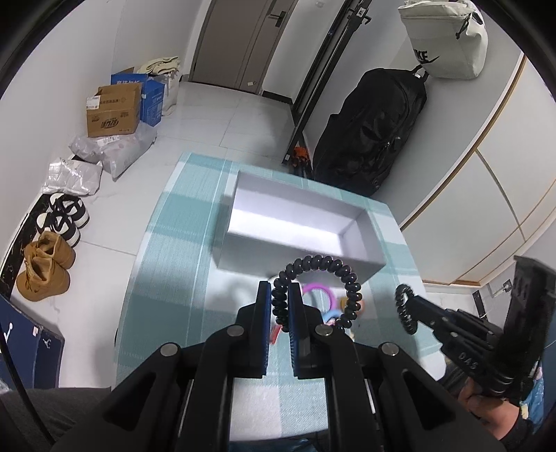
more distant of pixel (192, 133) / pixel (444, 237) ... Pixel (192, 133).
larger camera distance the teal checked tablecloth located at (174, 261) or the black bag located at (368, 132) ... The black bag.
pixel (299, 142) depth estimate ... 135.4 cm.
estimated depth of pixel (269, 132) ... 145.2 cm.
